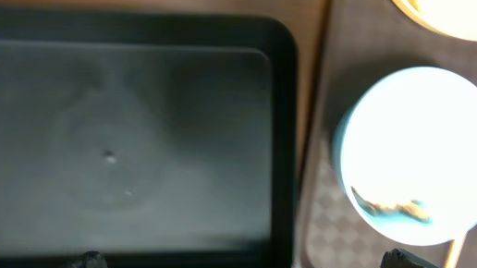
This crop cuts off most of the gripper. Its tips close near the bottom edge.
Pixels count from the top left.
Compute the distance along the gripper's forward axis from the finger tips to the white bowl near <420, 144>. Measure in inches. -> The white bowl near <420, 144> is 6 inches ahead.
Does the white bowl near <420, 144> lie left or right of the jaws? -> Should be right.
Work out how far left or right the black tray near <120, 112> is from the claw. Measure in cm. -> It comes to 9 centimetres left.
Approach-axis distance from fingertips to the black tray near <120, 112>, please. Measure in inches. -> 6 inches along the approach axis.
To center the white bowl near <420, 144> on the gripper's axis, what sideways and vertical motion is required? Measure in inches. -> It's 6 inches right and 1 inch down in the gripper's frame.
